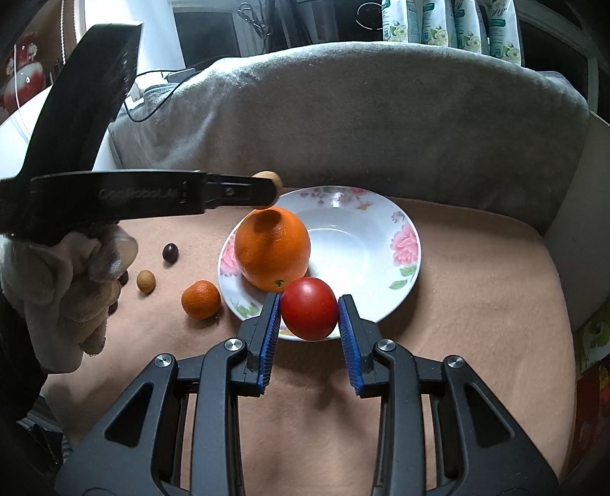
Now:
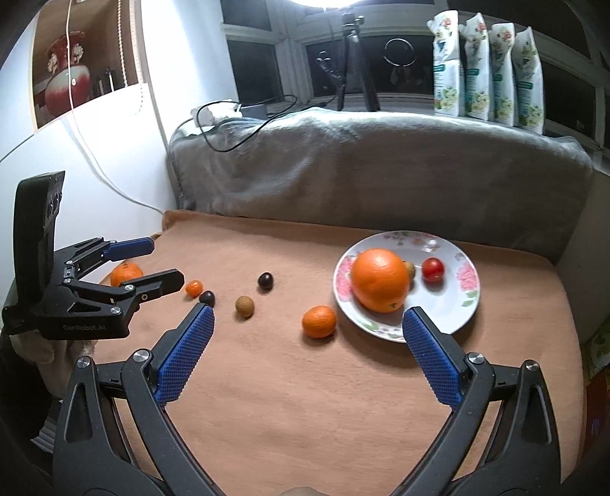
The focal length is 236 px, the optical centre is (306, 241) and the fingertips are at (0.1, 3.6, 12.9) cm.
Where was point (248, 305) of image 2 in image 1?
[147, 280]
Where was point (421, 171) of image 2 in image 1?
[341, 108]
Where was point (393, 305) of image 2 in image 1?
[279, 282]
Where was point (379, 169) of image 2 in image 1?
[286, 112]
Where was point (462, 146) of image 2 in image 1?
[393, 70]
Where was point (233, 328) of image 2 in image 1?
[135, 305]
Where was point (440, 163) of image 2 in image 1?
[365, 94]
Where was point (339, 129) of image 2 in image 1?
[239, 74]
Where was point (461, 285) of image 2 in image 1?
[395, 257]
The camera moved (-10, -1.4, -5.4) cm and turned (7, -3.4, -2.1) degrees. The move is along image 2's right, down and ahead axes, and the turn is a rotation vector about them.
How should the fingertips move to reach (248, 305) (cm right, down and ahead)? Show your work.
In image 1: (147, 280)
Lens distortion: too large to triangulate
Estimated depth ~ 28.0 cm
Right of the camera ~ -7.2 cm
Down from the camera ~ 8.0 cm
Offset = (right, down, depth) - fingertips = (-7.2, 8.0, 28.0) - (0.1, 3.6, 12.9) = (-7.3, 4.4, 15.1) cm
Would the fingertips close on that exact spot? no
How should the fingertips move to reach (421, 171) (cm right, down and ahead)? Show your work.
In image 1: (341, 108)
Lens distortion: too large to triangulate
Estimated depth ~ 27.3 cm
Right of the camera ~ 15.1 cm
Down from the camera ~ -9.1 cm
Offset = (right, down, depth) - fingertips = (15.1, -9.1, 27.3) - (0.1, 3.6, 12.9) = (15.0, -12.7, 14.4) cm
Would the fingertips close on that exact spot? no
